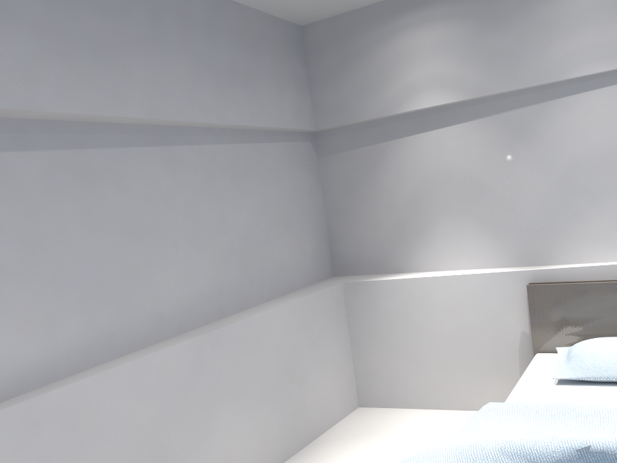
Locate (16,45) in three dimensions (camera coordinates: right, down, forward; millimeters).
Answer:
(-1126, -715, 2263)

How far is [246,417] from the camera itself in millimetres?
3205

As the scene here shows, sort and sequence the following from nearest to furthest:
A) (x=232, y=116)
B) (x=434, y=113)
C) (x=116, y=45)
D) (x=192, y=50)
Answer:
(x=116, y=45) < (x=192, y=50) < (x=232, y=116) < (x=434, y=113)

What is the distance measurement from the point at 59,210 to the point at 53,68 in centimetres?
59

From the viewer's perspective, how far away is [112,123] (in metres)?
2.81

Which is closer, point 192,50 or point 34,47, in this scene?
point 34,47

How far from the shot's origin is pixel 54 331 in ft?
8.07

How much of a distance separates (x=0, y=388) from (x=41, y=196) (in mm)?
781

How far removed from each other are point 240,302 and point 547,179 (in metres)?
2.02

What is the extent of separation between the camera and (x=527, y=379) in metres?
3.05

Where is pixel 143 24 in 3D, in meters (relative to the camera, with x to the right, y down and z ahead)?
(-0.80, -1.01, 2.86)

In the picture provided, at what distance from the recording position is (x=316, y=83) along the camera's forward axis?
166 inches

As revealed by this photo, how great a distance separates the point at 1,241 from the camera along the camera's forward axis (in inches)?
90.6

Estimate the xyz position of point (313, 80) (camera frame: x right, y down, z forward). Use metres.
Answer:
(0.03, -1.09, 4.23)

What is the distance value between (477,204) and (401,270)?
2.35ft

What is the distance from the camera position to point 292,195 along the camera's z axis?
161 inches

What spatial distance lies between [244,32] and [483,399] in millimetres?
2767

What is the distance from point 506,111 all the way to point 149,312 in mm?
2456

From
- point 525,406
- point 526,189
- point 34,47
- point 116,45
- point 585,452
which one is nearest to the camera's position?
point 585,452

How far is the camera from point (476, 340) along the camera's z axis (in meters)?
3.76

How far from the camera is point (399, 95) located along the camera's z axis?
3.93 meters

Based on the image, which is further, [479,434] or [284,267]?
[284,267]

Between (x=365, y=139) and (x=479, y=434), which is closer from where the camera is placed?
(x=479, y=434)
